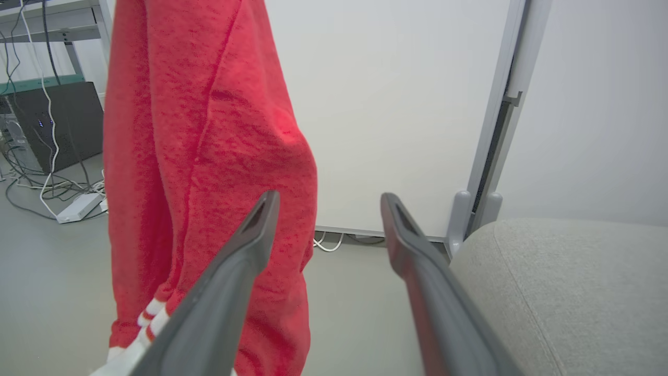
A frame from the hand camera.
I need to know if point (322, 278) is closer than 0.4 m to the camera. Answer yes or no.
no
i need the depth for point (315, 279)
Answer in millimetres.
740 mm.
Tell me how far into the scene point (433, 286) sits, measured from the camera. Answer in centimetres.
Estimated at 6.5 cm.
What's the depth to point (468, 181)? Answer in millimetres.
Point (468, 181) sits about 684 mm away.
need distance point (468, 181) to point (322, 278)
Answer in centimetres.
Straight line: 49.1 cm.
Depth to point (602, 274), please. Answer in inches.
About 10.7 in.
